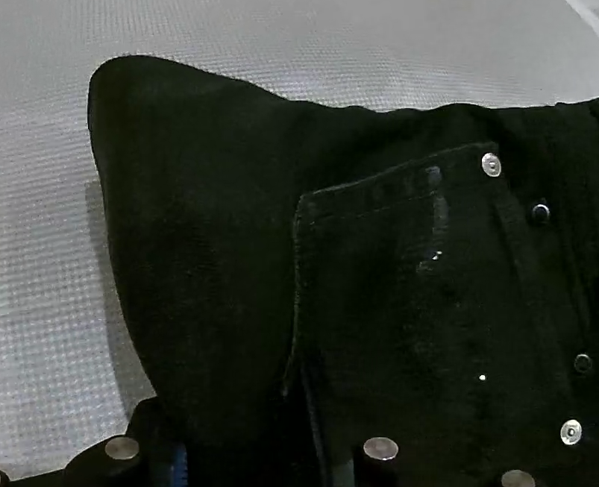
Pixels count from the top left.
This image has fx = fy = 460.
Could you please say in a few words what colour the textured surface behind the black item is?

Light grey or white

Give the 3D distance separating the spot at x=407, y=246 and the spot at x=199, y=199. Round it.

7 cm

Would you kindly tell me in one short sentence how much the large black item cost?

I'm sorry, but the photo can't show what it cost.

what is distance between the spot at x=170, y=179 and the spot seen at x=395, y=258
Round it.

7 cm

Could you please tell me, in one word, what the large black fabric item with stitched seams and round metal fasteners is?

Garment

